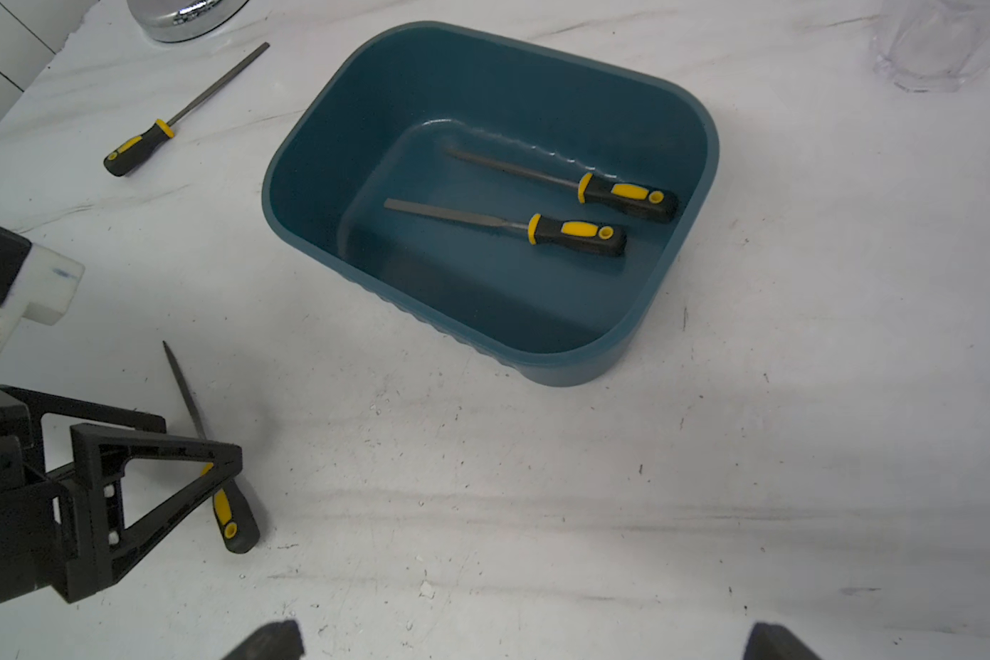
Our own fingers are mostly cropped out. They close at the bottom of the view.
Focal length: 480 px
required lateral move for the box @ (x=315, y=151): left
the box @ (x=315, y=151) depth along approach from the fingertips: 275 mm
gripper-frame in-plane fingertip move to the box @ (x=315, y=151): 139 mm left, 72 mm up
